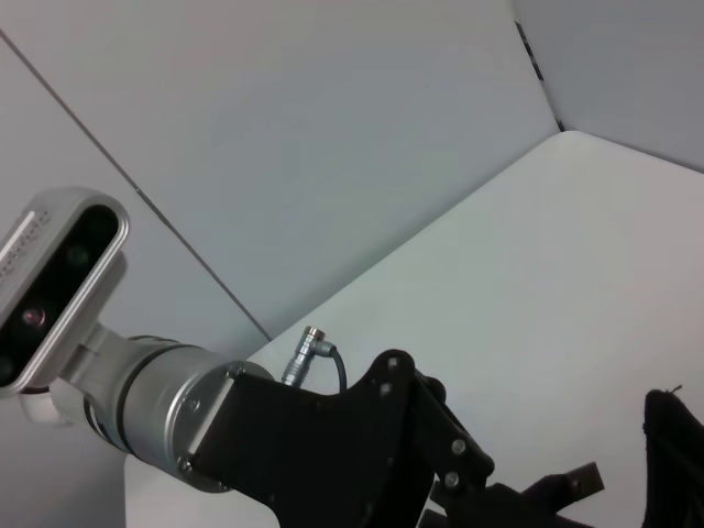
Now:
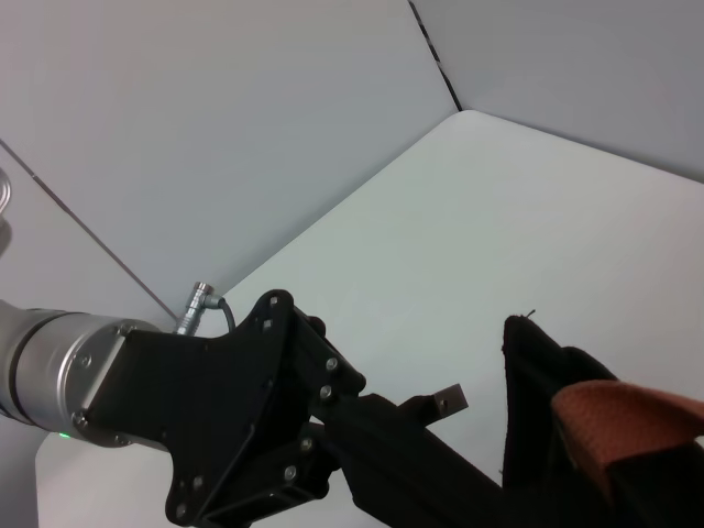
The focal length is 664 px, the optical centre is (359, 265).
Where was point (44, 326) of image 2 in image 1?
[153, 359]
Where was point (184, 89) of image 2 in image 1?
[283, 107]
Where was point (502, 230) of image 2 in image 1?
[611, 264]
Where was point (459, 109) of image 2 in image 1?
[561, 129]
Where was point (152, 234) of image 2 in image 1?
[245, 250]
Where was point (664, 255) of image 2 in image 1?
out of view
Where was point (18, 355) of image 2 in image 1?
[127, 388]
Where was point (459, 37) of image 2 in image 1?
[567, 56]
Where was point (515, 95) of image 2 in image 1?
[627, 118]
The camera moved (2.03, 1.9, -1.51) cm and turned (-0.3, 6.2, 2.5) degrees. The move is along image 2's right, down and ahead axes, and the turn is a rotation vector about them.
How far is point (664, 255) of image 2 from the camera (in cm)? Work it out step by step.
Same point in image 1: out of view, so can't triangulate
Depth ≈ 46.9 cm
